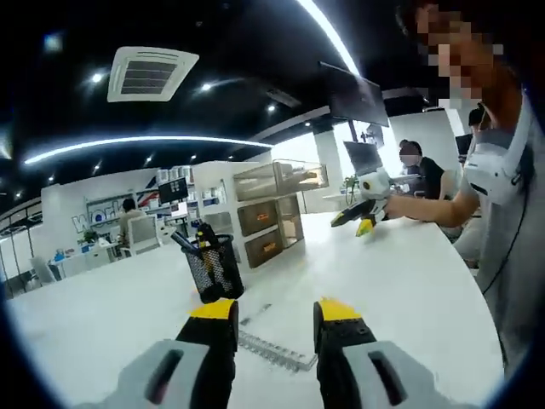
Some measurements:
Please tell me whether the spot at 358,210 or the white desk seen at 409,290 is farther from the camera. spot at 358,210
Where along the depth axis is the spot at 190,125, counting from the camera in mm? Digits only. 3239
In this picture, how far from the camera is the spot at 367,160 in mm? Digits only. 974
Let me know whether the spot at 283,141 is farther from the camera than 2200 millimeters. yes
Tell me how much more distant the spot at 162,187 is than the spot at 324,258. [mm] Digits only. 2367
